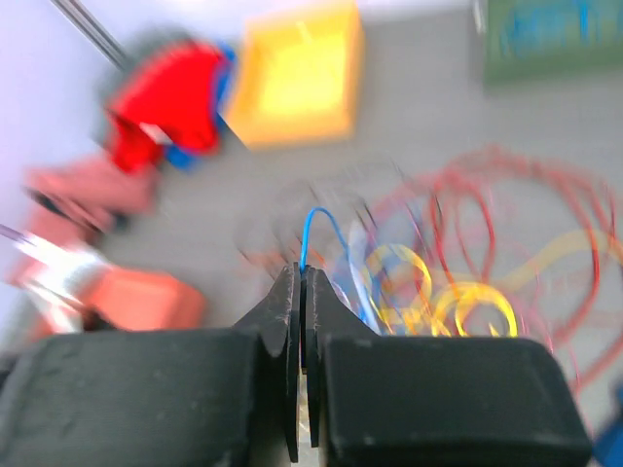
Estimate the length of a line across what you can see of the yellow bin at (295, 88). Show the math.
True size ≈ 19.2 cm
Edge pixels: (234, 84), (360, 69)
Apparent size = sqrt((360 - 234)^2 + (84 - 69)^2) = 127 px
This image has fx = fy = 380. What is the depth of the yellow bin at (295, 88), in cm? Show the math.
Depth = focal length * true size / apparent size = 380 * 19.2 / 127 = 57.4 cm
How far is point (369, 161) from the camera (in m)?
0.50
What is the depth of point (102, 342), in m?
0.03
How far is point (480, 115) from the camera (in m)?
0.47
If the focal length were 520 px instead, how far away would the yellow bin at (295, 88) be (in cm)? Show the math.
Depth = focal length * true size / apparent size = 520 * 19.2 / 127 = 78.6 cm
